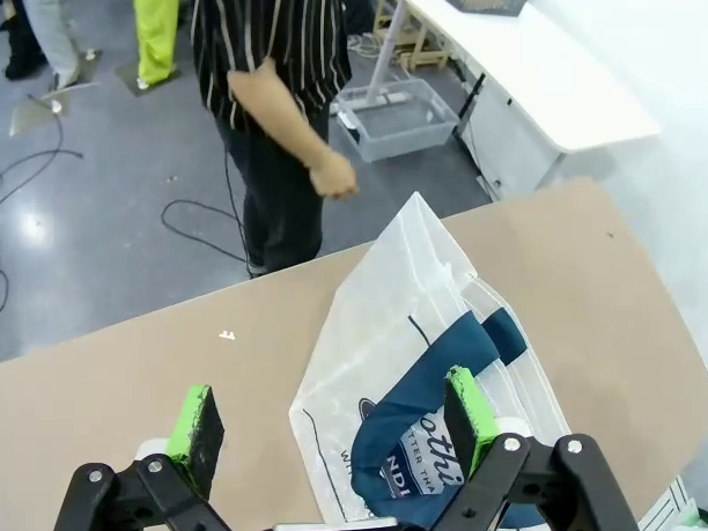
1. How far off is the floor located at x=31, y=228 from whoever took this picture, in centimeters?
around 147.4 cm
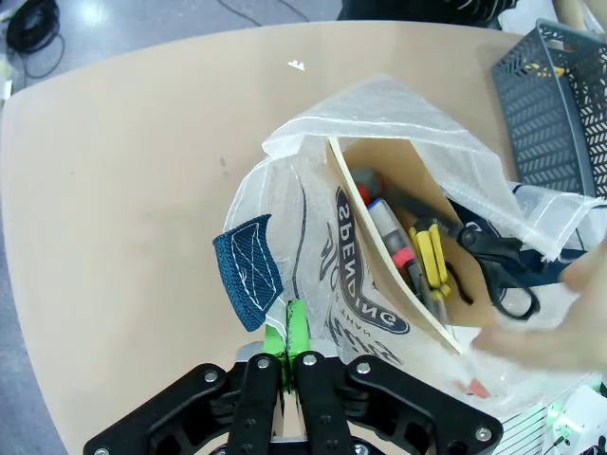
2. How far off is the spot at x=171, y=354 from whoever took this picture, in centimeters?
around 35.8 cm
